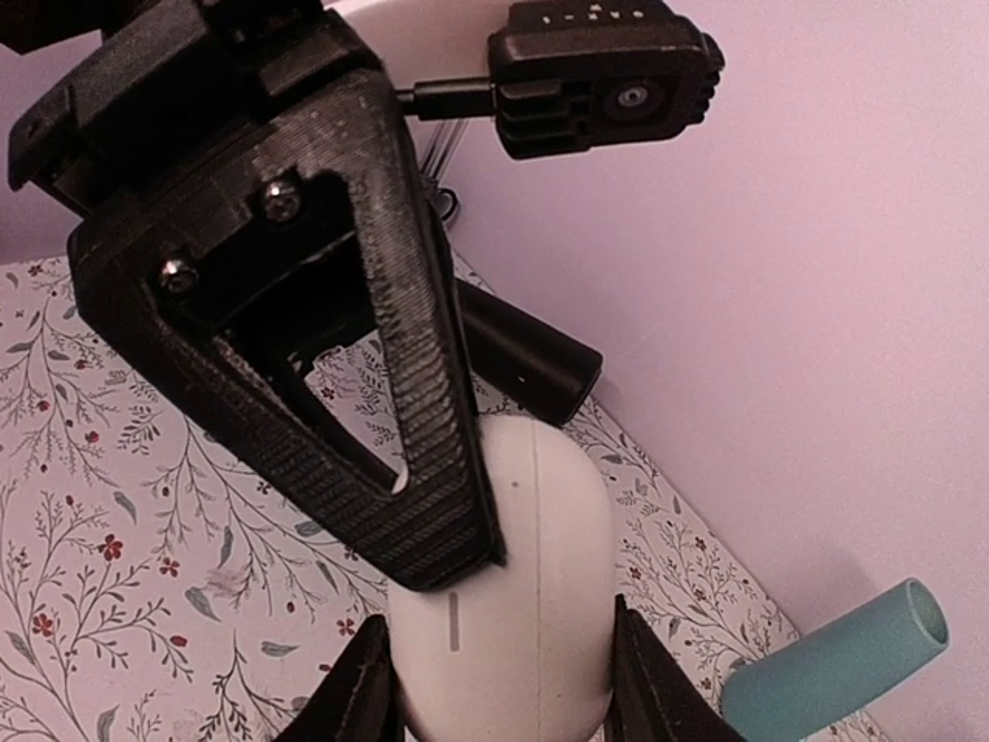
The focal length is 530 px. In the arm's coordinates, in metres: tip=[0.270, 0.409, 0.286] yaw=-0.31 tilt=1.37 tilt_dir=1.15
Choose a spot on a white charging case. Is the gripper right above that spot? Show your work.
White charging case: pixel (502, 656)
Going straight down, the gripper lands at: (503, 637)
Gap right in the picture ≈ -0.009 m
Gap up in the picture ≈ -0.011 m
Picture right, in the arm's axes = (cos(yaw), sin(yaw)) = (cos(-0.31), sin(-0.31)) = (0.952, -0.305)
Picture up, in the arm's axes = (-sin(yaw), cos(yaw)) = (0.305, 0.952)
Move = gap right * picture right + gap up * picture up = -0.009 * (0.952, -0.305) + (-0.011) * (0.305, 0.952) = (-0.012, -0.008) m
Target = tip + move = (0.270, 0.409) + (-0.012, -0.008) = (0.258, 0.401) m
Length of the move = sqrt((-0.012)^2 + (-0.008)^2) = 0.014 m
Lined up (within 0.02 m)? 0.014 < 0.02, so yes
